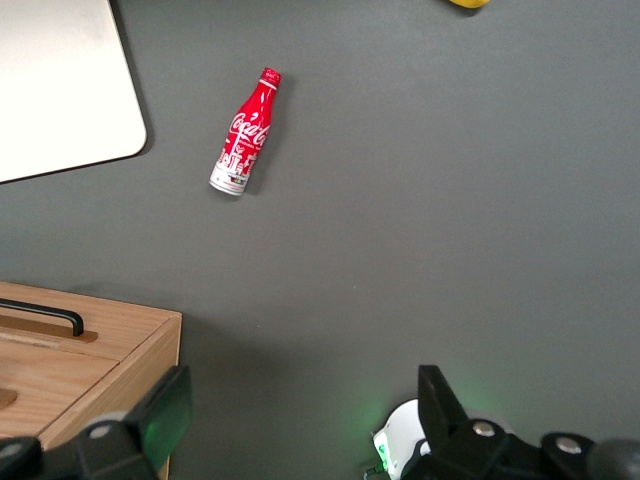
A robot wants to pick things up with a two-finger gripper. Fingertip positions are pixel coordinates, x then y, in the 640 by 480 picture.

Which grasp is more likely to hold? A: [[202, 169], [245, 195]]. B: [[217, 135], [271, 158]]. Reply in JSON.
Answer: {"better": "B", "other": "off_balance"}

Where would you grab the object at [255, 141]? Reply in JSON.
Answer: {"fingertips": [[228, 122], [272, 143]]}

